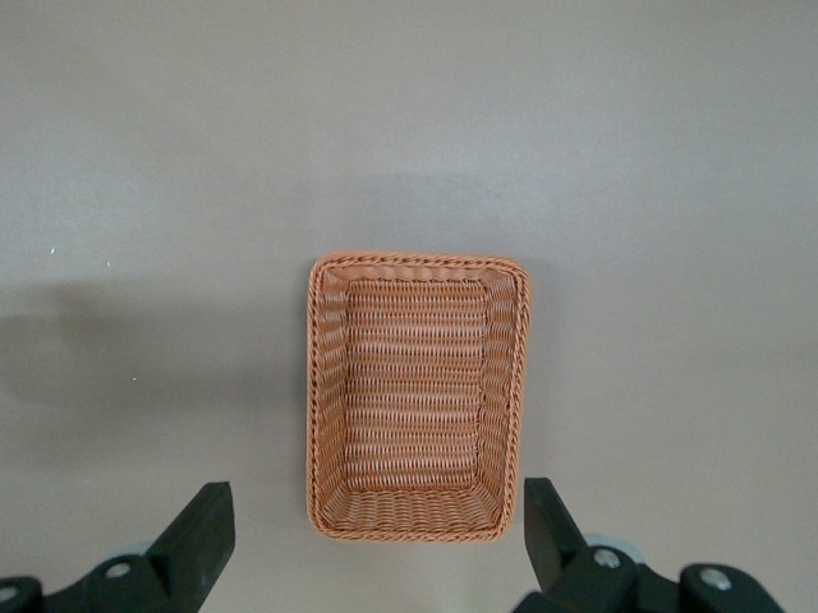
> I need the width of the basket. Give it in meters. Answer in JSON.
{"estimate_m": 0.240}
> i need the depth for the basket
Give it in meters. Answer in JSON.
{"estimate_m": 0.610}
